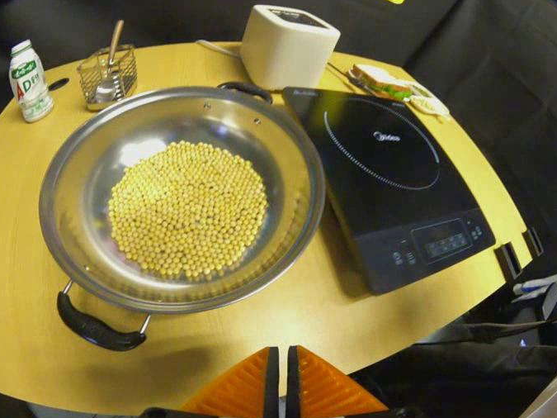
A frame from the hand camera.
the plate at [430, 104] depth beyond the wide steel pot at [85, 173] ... 32.6 centimeters.
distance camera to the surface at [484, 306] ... 89.9 centimeters.
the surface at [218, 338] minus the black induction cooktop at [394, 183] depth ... -8.4 centimeters.
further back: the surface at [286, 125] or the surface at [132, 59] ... The surface at [132, 59].
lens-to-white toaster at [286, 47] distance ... 35.2 centimeters.
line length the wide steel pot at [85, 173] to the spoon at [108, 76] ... 21.6 centimeters.
